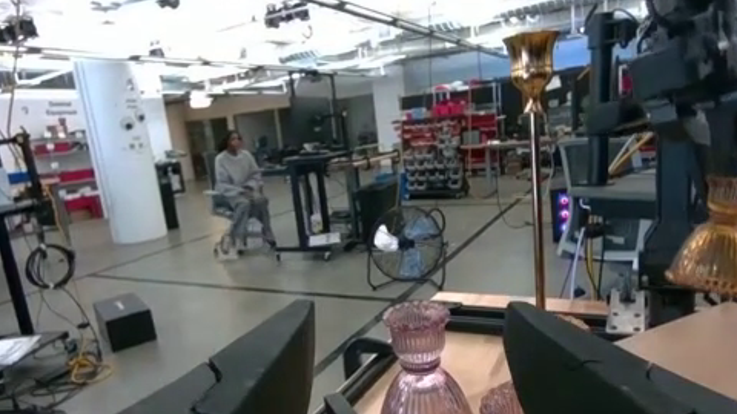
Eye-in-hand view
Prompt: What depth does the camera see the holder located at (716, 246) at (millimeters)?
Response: 374

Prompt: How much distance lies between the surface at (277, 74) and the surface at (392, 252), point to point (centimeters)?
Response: 257.4

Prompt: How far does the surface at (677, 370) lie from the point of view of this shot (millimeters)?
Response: 345

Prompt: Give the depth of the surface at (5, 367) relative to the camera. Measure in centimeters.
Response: 251.2

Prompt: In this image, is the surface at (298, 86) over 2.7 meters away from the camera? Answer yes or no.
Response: Yes.

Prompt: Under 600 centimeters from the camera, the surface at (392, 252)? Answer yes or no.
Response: Yes.

